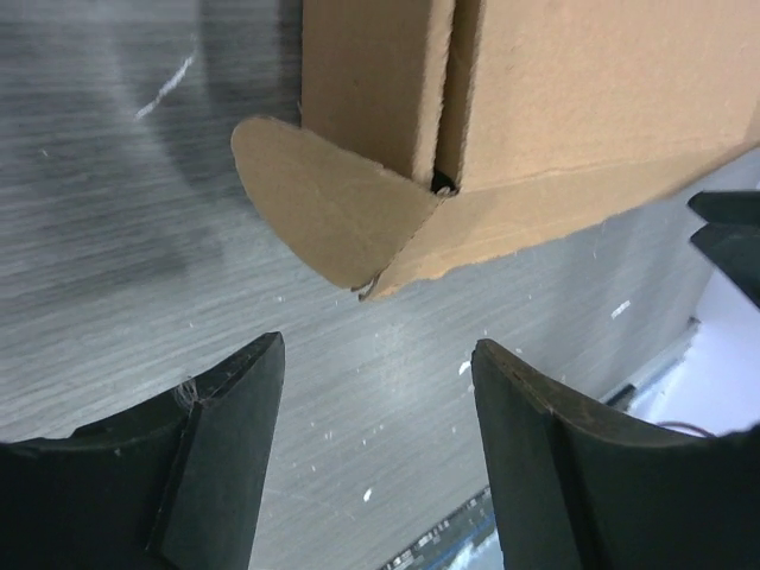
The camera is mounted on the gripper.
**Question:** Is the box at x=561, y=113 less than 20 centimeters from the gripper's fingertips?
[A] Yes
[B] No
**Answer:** [A]

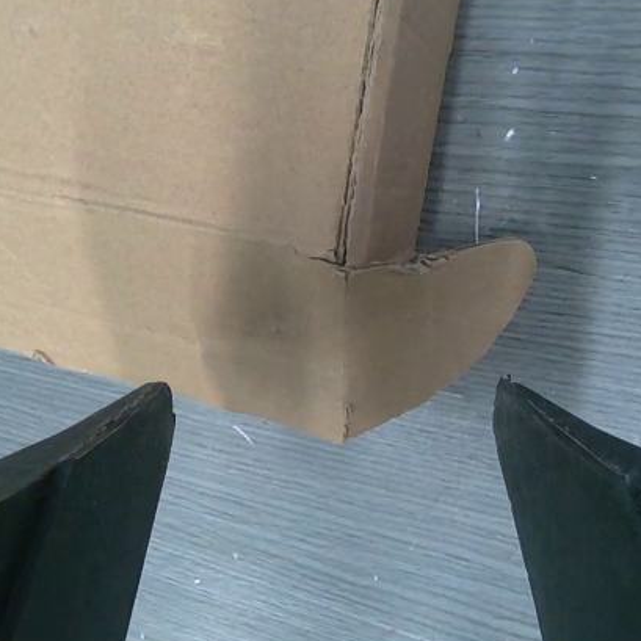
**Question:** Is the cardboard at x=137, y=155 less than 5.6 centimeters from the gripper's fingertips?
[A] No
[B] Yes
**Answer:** [A]

